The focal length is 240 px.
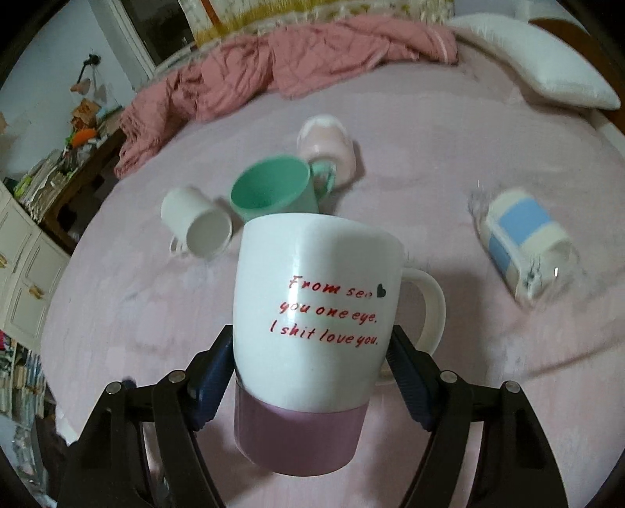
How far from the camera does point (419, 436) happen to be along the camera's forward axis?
0.448ft

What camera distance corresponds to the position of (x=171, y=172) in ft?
1.838

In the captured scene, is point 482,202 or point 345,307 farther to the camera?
point 482,202

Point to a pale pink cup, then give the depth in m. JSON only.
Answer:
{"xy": [328, 145], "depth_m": 0.277}

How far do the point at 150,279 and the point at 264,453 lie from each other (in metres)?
0.359

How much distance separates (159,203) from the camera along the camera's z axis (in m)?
0.479

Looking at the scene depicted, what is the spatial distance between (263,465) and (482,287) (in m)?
0.228

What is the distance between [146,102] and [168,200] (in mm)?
837

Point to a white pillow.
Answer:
[547,67]

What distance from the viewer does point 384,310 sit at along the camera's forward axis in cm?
8.8

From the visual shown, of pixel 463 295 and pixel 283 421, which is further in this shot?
pixel 463 295

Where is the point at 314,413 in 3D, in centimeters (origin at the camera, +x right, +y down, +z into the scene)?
(0.0, 5.4, 7.5)

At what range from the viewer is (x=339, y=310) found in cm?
7.8

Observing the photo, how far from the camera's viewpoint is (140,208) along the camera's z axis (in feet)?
1.672

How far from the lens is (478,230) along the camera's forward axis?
0.225 meters

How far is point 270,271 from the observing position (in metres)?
0.083

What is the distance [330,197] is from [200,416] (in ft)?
0.985

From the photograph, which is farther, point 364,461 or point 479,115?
point 479,115

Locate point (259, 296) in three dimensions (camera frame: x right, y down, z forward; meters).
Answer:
(-0.019, 0.012, 0.084)
